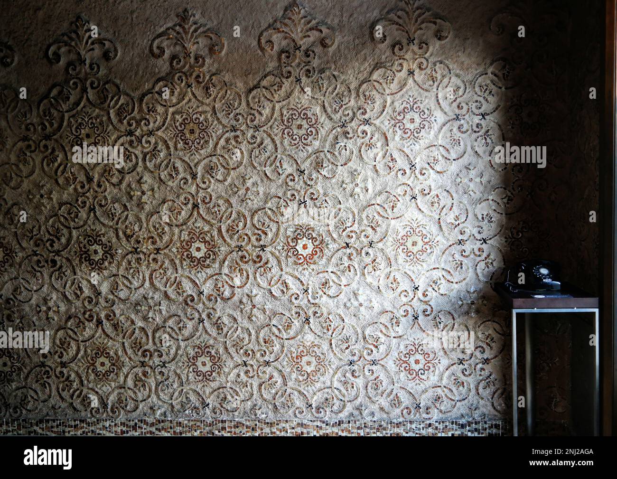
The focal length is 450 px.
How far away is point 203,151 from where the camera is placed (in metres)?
2.36

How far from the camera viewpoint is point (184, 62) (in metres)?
2.35

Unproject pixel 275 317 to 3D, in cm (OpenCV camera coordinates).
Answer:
(-17, 41, 237)

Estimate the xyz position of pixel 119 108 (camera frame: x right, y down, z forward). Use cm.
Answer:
(-100, -69, 237)

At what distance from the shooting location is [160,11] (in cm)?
236

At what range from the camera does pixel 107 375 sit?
2402mm

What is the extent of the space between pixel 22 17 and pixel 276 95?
4.69ft

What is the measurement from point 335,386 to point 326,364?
13 cm

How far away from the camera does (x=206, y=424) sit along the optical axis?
7.78 feet

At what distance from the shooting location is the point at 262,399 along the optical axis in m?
2.38

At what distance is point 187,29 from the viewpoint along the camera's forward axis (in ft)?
7.70

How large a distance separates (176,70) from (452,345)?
6.70 feet

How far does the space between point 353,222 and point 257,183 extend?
543mm

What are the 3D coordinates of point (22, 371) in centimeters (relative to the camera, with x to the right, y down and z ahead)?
(-155, 72, 241)

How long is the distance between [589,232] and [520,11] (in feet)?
3.84

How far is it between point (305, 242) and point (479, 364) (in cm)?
111

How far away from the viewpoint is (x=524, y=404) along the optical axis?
232 cm

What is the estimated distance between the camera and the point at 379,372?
2350mm
